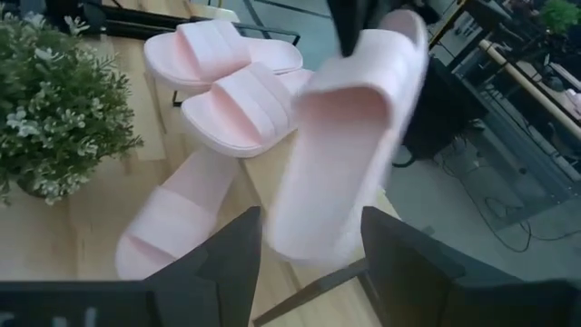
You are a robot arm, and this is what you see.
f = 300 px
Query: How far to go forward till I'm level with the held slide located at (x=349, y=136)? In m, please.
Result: 0.142
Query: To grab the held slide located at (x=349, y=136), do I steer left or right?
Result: right
